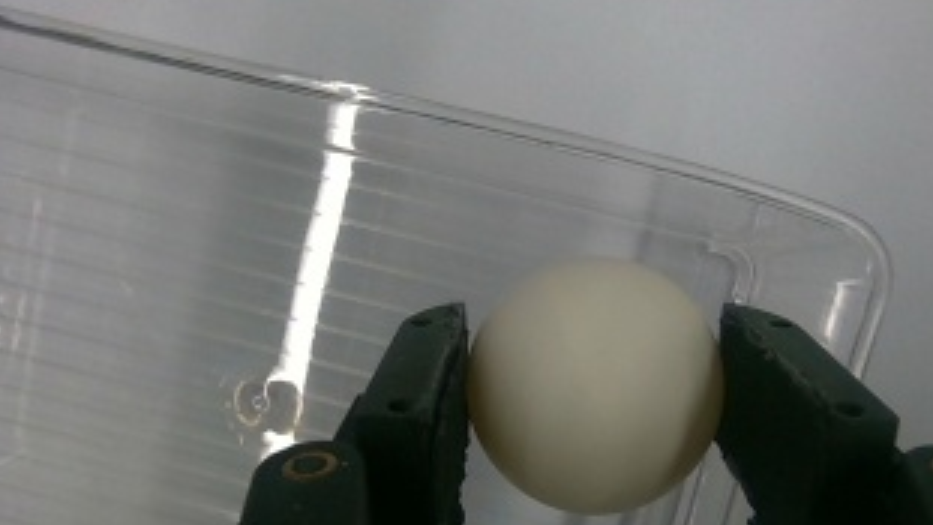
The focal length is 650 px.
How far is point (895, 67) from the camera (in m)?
0.179
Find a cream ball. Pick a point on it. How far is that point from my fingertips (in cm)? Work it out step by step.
Where the fingertips would meet: pixel (592, 358), depth ≈ 11.4 cm
Cream ball: pixel (595, 385), depth ≈ 8.8 cm
Ahead = object depth − fingertip depth = 8.8 − 11.4 = -2.6 cm
Right of the fingertips ≈ -0.2 cm
Down from the fingertips ≈ 0.2 cm
Total distance = √(ahead² + right² + down²) = √((-2.6)² + (-0.2)² + 0.2²) = 2.6 cm
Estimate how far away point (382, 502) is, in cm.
7.4
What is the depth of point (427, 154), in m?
0.187
